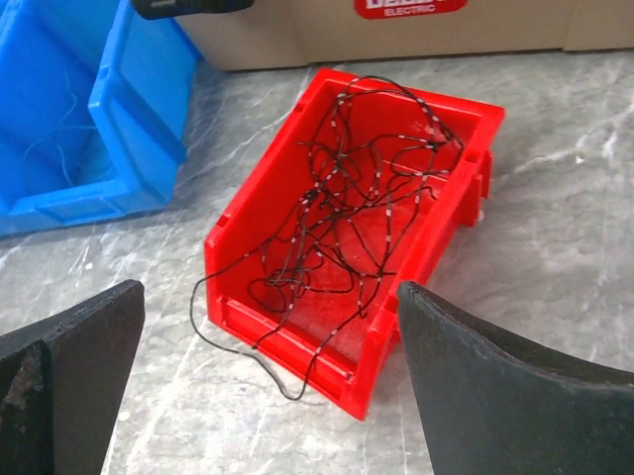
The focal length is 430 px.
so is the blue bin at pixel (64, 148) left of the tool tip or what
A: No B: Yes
B

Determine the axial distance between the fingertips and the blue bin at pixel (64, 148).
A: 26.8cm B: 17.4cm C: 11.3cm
A

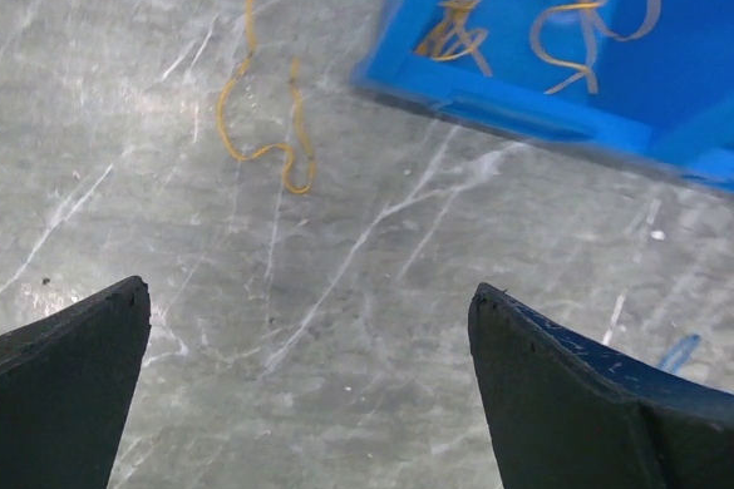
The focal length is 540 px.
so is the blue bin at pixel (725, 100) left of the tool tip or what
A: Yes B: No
B

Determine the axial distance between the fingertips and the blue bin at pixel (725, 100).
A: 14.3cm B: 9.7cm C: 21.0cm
B

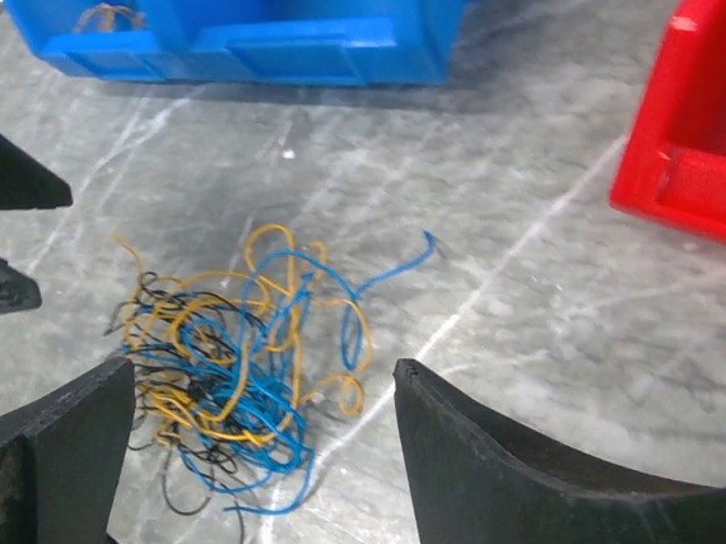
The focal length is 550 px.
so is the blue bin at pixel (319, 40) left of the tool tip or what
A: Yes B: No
B

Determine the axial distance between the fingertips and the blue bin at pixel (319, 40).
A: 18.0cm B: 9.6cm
A

